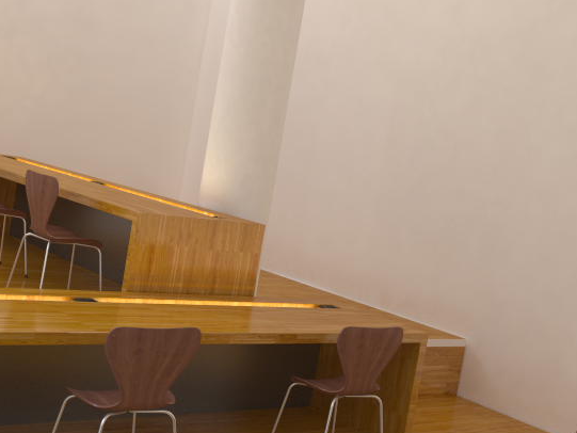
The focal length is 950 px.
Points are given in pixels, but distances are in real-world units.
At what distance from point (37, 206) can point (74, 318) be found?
4.20 feet

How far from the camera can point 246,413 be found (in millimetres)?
4968

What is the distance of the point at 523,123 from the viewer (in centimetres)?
591

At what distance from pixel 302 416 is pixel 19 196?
10.9ft

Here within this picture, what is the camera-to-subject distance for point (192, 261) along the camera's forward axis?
4.72 meters

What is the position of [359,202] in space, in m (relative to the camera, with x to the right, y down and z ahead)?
(0.53, -0.11, 7.01)

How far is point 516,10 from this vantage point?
6.02 meters

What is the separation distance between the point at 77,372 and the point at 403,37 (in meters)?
3.63

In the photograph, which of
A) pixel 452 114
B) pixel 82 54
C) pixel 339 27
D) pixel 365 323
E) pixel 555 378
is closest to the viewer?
pixel 365 323

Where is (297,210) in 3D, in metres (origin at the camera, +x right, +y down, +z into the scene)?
(0.07, -0.05, 7.57)

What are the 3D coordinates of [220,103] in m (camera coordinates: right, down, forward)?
(-0.39, -0.65, 5.44)

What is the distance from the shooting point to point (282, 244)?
25.2 feet

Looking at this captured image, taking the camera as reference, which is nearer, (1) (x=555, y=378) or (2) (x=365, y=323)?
(2) (x=365, y=323)

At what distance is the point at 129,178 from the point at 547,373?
4384 mm

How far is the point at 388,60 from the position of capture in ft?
22.6

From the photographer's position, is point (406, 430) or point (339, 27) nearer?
point (406, 430)

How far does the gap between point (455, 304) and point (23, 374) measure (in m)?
3.03

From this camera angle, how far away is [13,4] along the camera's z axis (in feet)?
25.2

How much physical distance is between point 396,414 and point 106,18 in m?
4.83

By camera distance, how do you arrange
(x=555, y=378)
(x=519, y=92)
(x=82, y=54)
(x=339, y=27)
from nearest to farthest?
(x=555, y=378)
(x=519, y=92)
(x=339, y=27)
(x=82, y=54)

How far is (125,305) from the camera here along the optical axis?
4164 millimetres

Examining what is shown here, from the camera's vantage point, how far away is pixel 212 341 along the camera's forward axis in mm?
3907

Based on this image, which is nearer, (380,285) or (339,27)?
(380,285)
